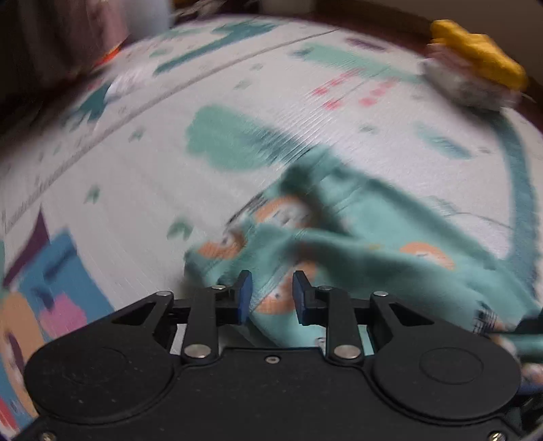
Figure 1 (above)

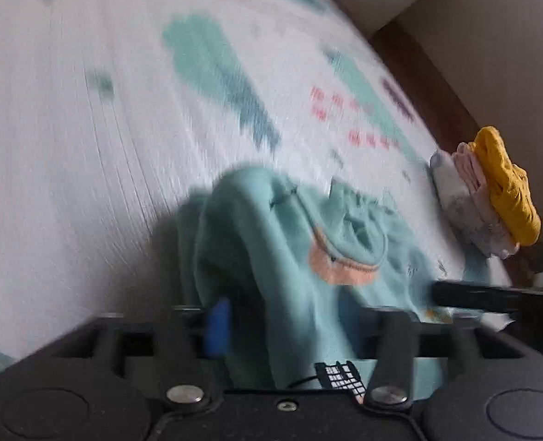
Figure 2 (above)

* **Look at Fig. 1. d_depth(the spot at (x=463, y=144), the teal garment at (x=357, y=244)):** 5.1 inches
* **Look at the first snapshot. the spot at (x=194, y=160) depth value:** 10.7 inches
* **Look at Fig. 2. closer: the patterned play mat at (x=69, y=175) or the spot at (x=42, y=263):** the spot at (x=42, y=263)
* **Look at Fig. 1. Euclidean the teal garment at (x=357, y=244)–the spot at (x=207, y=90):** 14.0 inches
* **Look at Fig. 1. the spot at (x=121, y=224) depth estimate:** 8.9 inches
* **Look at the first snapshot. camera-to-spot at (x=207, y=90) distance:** 14.7 inches
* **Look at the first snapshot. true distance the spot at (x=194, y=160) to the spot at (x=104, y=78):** 21.2 inches
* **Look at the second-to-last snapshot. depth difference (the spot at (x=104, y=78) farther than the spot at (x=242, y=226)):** 12.3 inches
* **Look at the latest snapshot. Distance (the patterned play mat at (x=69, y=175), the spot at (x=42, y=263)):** 2.2 inches
